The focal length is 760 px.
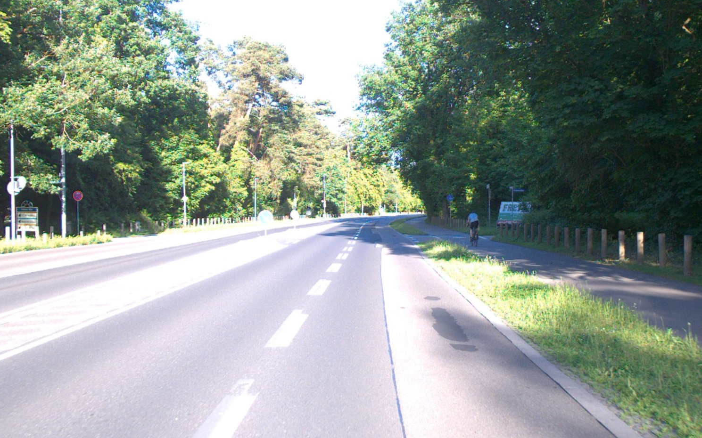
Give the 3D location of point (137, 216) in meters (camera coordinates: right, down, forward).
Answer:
(-16.25, -0.18, 58.71)

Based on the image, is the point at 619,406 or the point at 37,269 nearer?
the point at 619,406

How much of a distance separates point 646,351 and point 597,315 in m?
2.41

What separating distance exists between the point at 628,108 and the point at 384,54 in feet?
185

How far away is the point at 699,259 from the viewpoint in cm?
1979

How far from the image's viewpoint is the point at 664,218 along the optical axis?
22818 mm

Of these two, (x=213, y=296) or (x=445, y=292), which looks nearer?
(x=213, y=296)

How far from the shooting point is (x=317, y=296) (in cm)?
1406

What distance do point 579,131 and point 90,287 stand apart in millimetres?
14217

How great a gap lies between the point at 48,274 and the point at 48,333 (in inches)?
361

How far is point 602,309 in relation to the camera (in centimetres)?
1039

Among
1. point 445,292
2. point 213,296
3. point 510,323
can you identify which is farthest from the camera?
point 445,292

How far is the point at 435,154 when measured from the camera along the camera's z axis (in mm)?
75245

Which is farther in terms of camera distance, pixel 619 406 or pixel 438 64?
pixel 438 64

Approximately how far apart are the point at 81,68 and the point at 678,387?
114 ft

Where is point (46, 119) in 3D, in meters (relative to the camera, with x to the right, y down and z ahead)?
(-13.24, -4.15, 33.65)

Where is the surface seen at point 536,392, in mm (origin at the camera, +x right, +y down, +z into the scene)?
(1635, 1455, 6663)

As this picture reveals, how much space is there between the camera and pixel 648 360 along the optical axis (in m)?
7.59

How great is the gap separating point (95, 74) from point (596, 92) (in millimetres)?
25510

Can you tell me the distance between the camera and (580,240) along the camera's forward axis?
30.4m

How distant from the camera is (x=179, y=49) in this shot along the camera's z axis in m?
60.6

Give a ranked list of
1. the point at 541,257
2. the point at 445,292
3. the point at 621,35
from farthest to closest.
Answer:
the point at 541,257
the point at 621,35
the point at 445,292

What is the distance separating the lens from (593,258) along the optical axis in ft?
78.8
